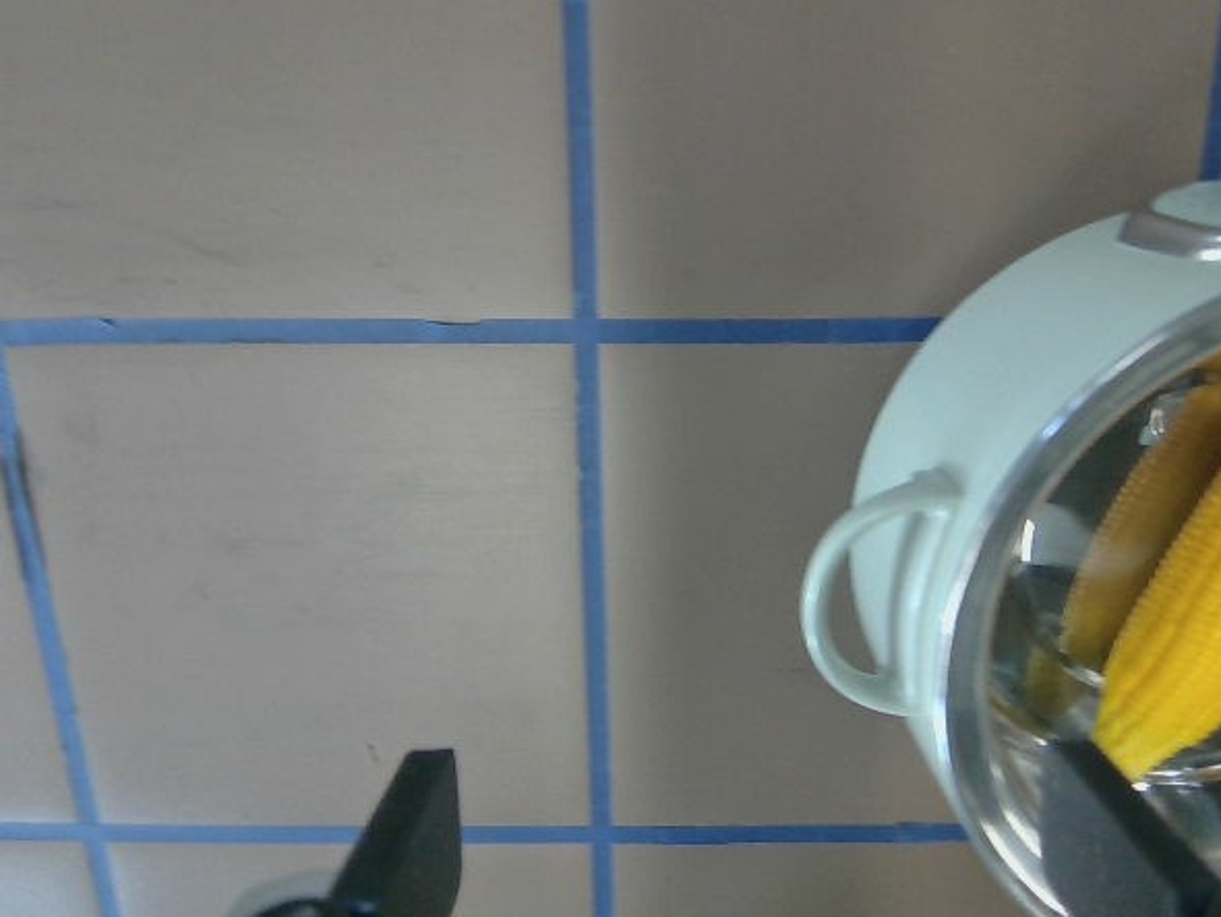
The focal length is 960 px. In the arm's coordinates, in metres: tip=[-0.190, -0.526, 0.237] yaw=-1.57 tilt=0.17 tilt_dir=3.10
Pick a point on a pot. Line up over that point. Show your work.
Pot: at (1015, 425)
Spot straight below the gripper: (702, 406)
Gap right in the picture: about 0.085 m
Gap up in the picture: about 0.025 m
Picture right, in the arm's axes = (cos(yaw), sin(yaw)) = (cos(-1.57), sin(-1.57)) = (0.001, -1.000)
Picture up, in the arm's axes = (-sin(yaw), cos(yaw)) = (1.000, 0.001)
Move = gap right * picture right + gap up * picture up = 0.085 * (0.001, -1.000) + 0.025 * (1.000, 0.001) = (0.025, -0.085) m
New position = tip + move = (-0.190, -0.526) + (0.025, -0.085) = (-0.165, -0.611) m
Length of the move = sqrt(0.025^2 + (-0.085)^2) = 0.089 m
Lined up already (within 0.02 m)? 0.089 >= 0.02, so no
